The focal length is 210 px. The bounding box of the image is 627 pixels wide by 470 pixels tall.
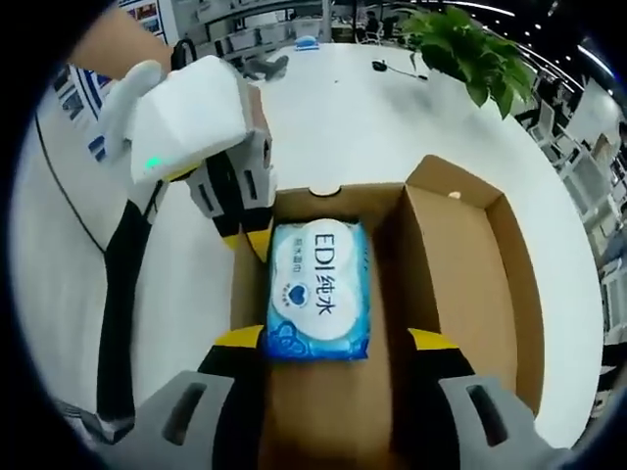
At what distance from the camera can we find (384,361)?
0.612 ft

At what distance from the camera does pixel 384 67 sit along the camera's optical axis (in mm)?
587

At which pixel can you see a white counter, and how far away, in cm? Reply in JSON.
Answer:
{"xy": [343, 108], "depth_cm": 41.4}

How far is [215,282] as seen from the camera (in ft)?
0.77

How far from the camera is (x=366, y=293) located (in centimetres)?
18.1

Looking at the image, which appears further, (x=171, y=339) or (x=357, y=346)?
(x=171, y=339)

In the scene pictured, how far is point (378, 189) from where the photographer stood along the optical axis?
0.18 metres

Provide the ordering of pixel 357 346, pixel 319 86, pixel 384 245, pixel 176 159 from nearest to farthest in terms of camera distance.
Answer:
pixel 176 159, pixel 357 346, pixel 384 245, pixel 319 86

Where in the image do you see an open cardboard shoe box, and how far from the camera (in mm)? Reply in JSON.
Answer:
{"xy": [460, 264], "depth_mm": 159}

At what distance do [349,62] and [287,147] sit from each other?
27.04 inches

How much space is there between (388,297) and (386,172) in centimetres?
19.8

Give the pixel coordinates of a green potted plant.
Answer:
(470, 49)

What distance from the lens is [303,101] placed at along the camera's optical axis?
0.44 meters

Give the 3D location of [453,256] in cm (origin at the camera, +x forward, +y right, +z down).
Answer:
(16.0, 11.0, 1.5)

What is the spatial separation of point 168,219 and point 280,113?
0.34m

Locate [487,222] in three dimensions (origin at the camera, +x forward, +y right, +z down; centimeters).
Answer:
(21.3, 20.9, -2.2)

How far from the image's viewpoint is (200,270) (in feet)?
0.79

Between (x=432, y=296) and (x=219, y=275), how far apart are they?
240 mm

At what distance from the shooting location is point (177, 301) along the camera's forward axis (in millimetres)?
219

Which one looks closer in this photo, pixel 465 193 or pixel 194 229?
pixel 465 193
